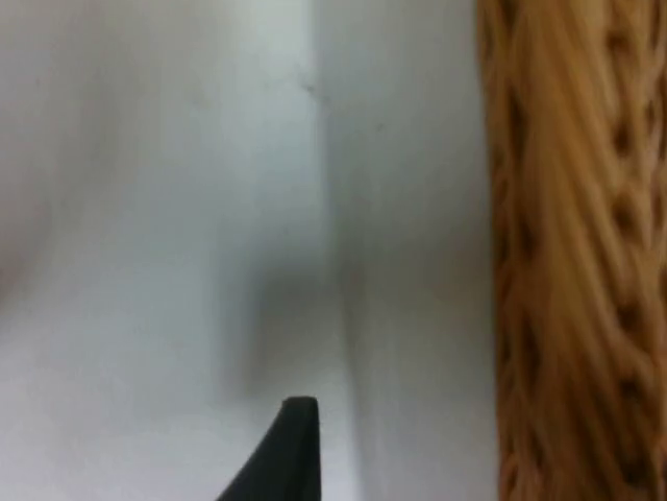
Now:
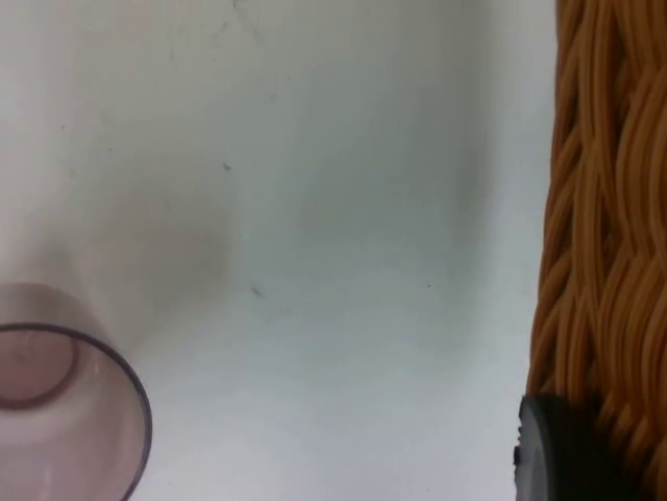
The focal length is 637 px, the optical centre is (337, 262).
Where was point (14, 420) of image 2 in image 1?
out of view
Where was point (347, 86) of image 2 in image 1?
out of view
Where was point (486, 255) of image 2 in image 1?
out of view
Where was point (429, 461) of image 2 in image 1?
out of view
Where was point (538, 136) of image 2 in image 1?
out of view
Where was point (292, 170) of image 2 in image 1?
out of view
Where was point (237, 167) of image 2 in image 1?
out of view
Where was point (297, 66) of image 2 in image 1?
out of view
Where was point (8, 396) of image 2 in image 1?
out of view
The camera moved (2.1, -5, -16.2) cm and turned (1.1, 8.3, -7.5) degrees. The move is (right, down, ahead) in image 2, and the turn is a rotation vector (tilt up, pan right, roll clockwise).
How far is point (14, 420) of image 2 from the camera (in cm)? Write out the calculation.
Match in image 1: out of view, so can't triangulate
Depth ~ 26.5 cm
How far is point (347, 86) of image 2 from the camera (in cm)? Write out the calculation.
Match in image 1: out of view, so can't triangulate
Depth ~ 30.9 cm
